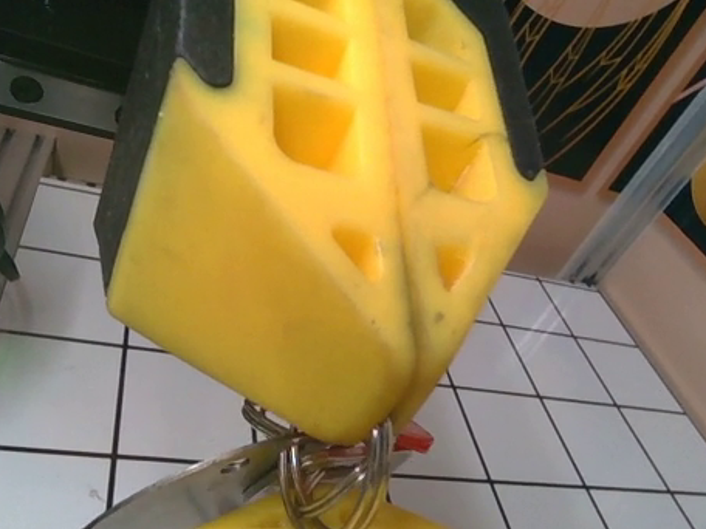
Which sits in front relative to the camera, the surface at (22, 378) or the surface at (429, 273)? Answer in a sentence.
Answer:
That would be the surface at (429, 273).
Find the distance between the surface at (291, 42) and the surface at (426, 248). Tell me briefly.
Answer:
About 3 cm, straight-line.
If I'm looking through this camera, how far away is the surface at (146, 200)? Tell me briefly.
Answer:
6 cm from the camera.
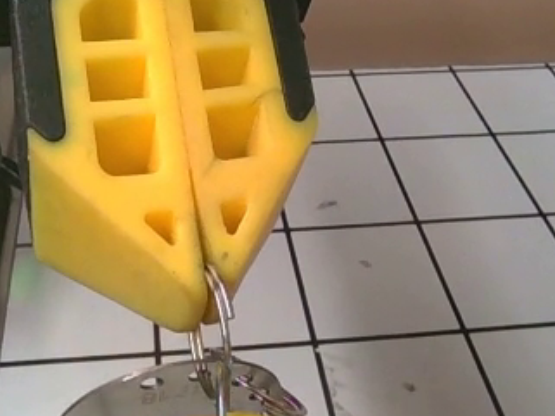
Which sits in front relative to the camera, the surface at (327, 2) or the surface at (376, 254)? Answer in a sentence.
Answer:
That would be the surface at (376, 254).
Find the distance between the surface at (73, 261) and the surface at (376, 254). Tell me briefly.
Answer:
About 40 cm, straight-line.
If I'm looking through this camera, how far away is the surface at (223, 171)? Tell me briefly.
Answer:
11 cm from the camera.
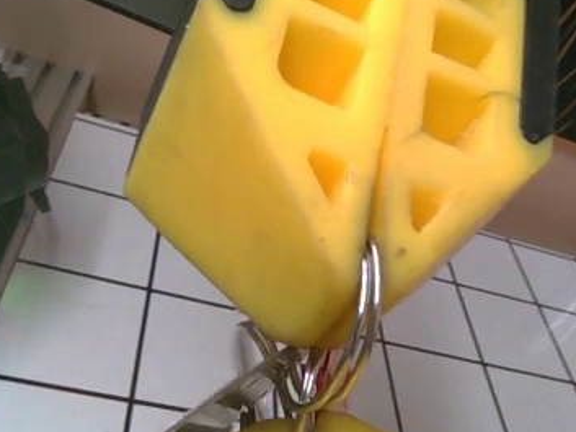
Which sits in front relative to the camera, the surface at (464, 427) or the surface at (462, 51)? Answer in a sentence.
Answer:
That would be the surface at (462, 51).
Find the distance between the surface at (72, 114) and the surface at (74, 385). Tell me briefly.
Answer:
About 31 cm, straight-line.
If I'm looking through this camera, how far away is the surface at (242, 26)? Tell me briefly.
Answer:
7 cm from the camera.
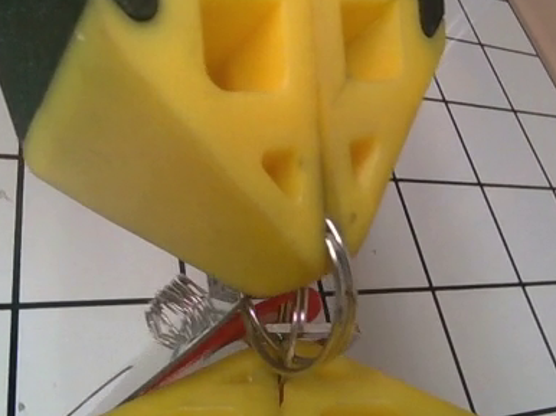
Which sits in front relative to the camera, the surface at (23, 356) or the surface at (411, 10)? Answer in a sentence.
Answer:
That would be the surface at (411, 10).
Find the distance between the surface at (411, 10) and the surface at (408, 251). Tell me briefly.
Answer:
About 40 cm, straight-line.
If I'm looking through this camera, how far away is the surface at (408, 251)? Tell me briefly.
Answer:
46 cm from the camera.
